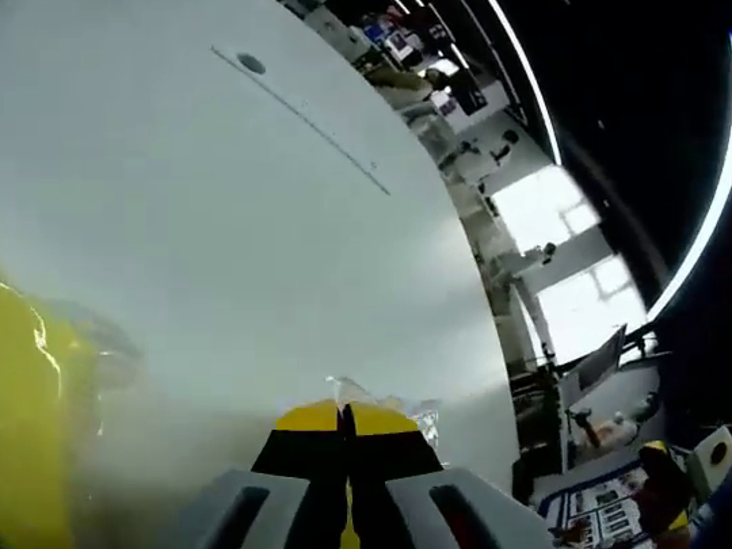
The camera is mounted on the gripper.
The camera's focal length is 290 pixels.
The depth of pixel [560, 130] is 3.69 m.
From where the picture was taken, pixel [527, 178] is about 4.74 m away.
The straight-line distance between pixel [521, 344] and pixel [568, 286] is 3.06 m.
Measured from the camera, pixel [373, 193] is 0.35 m away.
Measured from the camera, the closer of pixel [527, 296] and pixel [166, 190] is pixel [166, 190].
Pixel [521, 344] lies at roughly 1.79 m from the camera.
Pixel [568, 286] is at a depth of 3.86 m.
